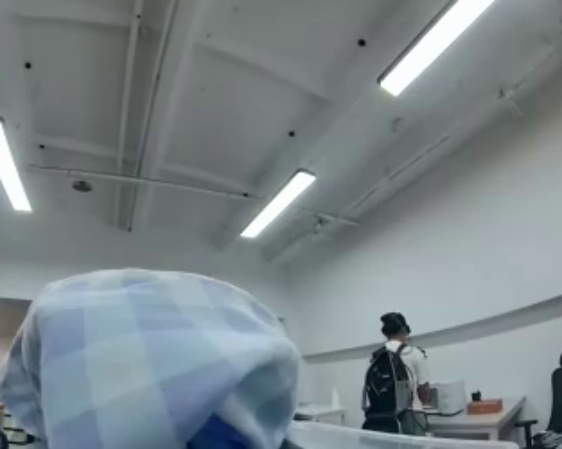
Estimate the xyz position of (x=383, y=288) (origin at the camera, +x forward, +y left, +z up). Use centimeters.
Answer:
(321.5, -122.2, -70.2)

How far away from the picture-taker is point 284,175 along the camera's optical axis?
300.1 centimetres

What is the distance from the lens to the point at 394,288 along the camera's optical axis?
3097 millimetres

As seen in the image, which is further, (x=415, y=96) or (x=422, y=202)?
(x=422, y=202)

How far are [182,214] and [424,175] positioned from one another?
9.866 ft

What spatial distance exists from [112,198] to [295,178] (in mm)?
2384

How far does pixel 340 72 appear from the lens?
2300mm

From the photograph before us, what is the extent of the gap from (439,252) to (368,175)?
1072mm

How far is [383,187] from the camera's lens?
3181 millimetres

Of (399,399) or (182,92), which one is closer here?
(399,399)

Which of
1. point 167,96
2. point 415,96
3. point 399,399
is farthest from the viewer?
point 415,96

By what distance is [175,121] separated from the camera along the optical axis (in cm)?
242.9

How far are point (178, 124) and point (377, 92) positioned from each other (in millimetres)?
1742

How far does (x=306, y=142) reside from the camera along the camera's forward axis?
107.50 inches

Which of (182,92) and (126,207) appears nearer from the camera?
(182,92)

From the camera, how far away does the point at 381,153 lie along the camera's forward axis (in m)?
3.02

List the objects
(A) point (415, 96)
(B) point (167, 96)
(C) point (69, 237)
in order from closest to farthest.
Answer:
(B) point (167, 96)
(A) point (415, 96)
(C) point (69, 237)

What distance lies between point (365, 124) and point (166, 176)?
2.16 m

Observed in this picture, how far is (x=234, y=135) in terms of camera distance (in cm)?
271.6

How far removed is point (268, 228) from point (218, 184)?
1.28 meters

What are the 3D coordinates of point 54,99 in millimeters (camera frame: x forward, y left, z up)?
(1888, 1926, 1284)

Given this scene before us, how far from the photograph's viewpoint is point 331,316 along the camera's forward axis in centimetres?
378.5

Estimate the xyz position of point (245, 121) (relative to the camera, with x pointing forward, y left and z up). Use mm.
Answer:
(2604, 305, 991)
